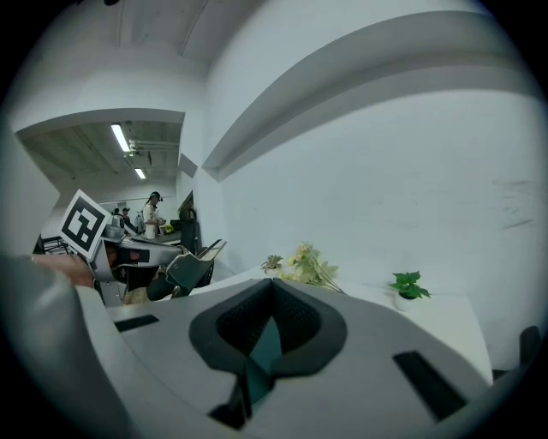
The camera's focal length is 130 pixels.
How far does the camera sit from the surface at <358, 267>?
About 14.3 inches

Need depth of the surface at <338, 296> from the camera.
About 2.9 inches

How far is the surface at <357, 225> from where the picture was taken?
About 14.1 inches

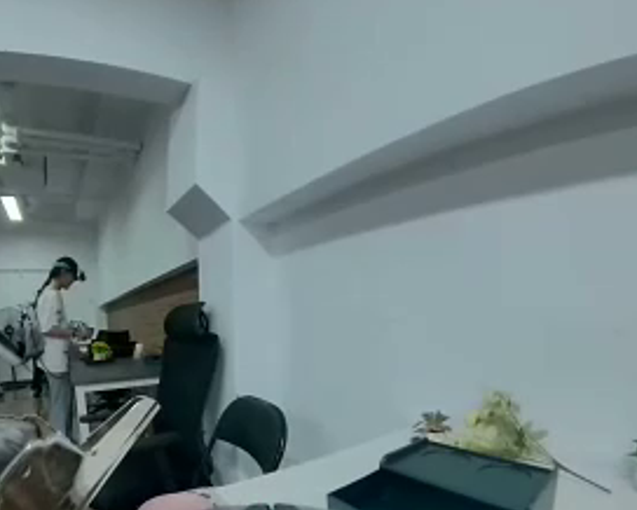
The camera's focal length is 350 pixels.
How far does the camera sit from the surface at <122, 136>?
About 134.8 inches

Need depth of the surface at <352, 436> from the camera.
About 41.4 inches

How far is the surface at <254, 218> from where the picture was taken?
About 55.7 inches

